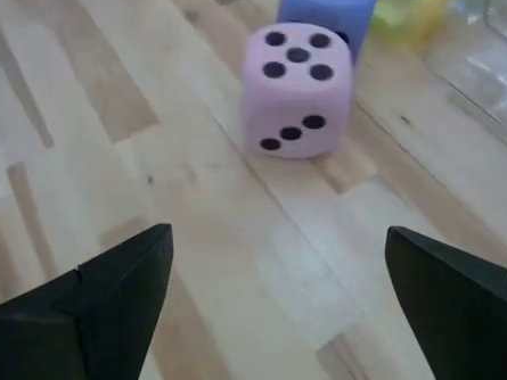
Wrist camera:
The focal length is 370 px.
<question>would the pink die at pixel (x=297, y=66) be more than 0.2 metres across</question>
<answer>No</answer>
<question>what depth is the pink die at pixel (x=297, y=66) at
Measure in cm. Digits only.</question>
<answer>26.2</answer>
